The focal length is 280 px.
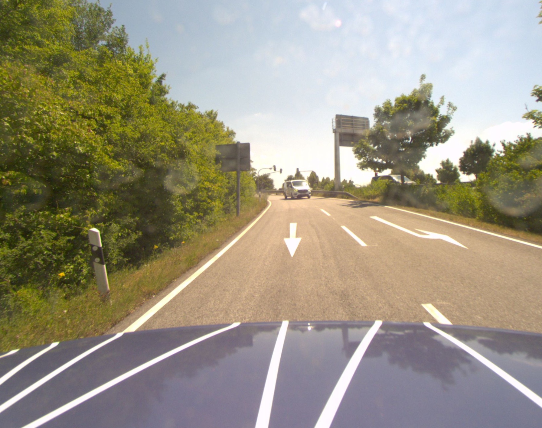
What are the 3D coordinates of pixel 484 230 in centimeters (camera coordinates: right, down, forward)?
(637, 48, 795)

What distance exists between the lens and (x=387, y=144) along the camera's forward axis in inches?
658

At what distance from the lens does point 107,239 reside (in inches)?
223

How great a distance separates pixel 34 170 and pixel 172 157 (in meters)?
2.55

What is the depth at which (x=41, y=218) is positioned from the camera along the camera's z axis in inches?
222

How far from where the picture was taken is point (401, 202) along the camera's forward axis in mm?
16808

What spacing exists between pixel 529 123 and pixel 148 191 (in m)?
12.5

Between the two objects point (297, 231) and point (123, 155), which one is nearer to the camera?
point (123, 155)

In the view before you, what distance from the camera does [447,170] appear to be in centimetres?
5572

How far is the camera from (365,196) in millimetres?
19879

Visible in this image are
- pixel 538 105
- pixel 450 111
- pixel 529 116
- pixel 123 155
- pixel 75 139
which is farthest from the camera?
pixel 450 111

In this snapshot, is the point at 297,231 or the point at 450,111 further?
the point at 450,111

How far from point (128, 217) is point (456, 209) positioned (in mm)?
12702

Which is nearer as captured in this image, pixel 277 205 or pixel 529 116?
pixel 529 116

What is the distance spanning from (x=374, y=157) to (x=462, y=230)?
10781 mm

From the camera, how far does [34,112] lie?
13.8ft

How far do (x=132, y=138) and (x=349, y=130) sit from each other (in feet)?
84.8

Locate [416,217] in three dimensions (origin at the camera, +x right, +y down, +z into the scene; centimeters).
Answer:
(577, 14, 1064)

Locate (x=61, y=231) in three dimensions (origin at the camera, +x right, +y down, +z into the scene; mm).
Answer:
(-3470, 265, 4847)

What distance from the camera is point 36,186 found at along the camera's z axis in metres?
5.46

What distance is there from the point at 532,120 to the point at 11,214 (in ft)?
48.4

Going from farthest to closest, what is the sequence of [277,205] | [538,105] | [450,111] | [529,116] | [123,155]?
1. [277,205]
2. [450,111]
3. [529,116]
4. [538,105]
5. [123,155]

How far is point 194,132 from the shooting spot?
8481 mm
